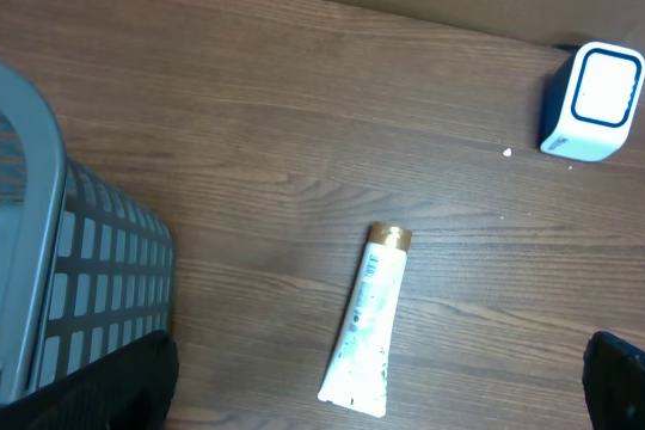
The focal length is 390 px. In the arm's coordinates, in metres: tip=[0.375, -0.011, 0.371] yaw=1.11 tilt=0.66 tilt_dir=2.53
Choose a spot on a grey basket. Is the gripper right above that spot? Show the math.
Grey basket: at (84, 252)
Going straight down, the gripper lands at: (336, 304)
Offset right in the image: about -0.166 m
Offset up in the image: about 0.037 m
Image right, in the arm's axes = (cos(yaw), sin(yaw)) = (cos(1.11), sin(1.11)) = (0.445, 0.896)
Image up, in the arm's axes = (-sin(yaw), cos(yaw)) = (-0.896, 0.445)
Move = offset right * image right + offset up * image up = -0.166 * (0.445, 0.896) + 0.037 * (-0.896, 0.445) = (-0.107, -0.132) m
New position = tip + move = (0.375, -0.011) + (-0.107, -0.132) = (0.268, -0.143) m
Length of the move = sqrt((-0.107)^2 + (-0.132)^2) = 0.170 m
Lined up (within 0.02 m)? 0.170 >= 0.02, so no
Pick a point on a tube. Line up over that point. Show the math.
Tube: at (352, 388)
Going straight down, the gripper lands at: (336, 304)
Offset right in the image: about 0.020 m
Offset up in the image: about -0.093 m
Image right, in the arm's axes = (cos(yaw), sin(yaw)) = (cos(1.11), sin(1.11)) = (0.445, 0.896)
Image up, in the arm's axes = (-sin(yaw), cos(yaw)) = (-0.896, 0.445)
Move = offset right * image right + offset up * image up = 0.020 * (0.445, 0.896) + (-0.093) * (-0.896, 0.445) = (0.092, -0.023) m
New position = tip + move = (0.375, -0.011) + (0.092, -0.023) = (0.467, -0.034) m
Length of the move = sqrt(0.092^2 + (-0.023)^2) = 0.095 m
Lined up before the move (within 0.02 m)? 0.095 >= 0.02, so no
